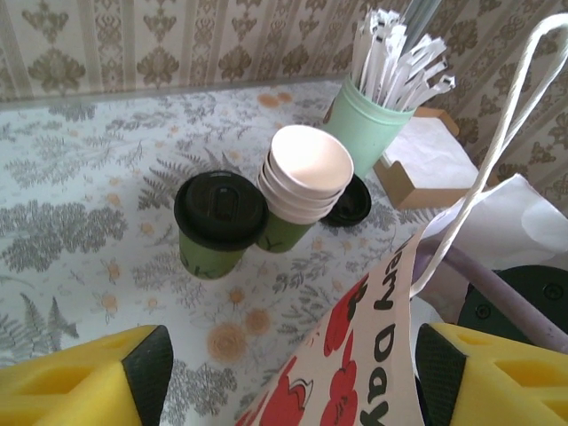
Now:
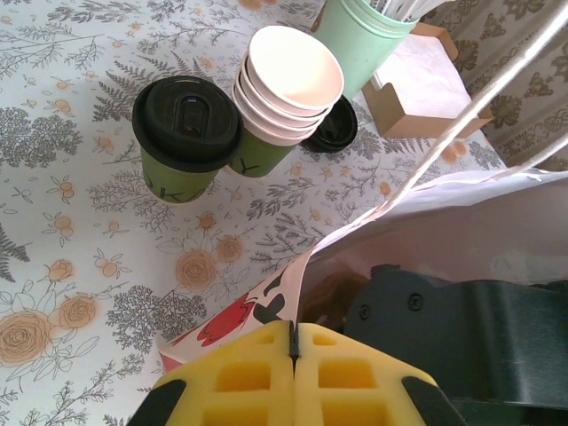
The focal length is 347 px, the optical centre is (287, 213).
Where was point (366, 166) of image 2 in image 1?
[383, 237]
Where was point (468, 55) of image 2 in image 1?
[469, 130]
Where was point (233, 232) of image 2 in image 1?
[261, 305]
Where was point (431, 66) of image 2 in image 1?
[436, 142]
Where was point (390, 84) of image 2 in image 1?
[398, 162]
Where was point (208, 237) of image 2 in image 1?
[237, 311]
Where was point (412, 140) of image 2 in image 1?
[425, 210]
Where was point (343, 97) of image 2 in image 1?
[355, 176]
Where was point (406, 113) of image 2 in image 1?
[416, 186]
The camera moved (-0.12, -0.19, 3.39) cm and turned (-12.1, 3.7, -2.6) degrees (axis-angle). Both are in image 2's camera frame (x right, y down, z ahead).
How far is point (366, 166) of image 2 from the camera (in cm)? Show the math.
Match in image 1: (383, 237)
Lens distortion: small
Without the rotation = (383, 237) rotated by (12.1, -3.7, 2.6) degrees = (360, 167)
Parallax in x = 360 - 366 = -6 px, too small to triangulate
Depth by eye ~ 50.0 cm
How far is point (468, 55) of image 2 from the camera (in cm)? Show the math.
Match in image 1: (469, 130)
Lens distortion: small
Without the rotation = (469, 130) rotated by (12.1, -3.7, 2.6) degrees = (459, 60)
Parallax in x = 459 - 468 = -9 px, too small to triangulate
Depth by eye ~ 69.8 cm
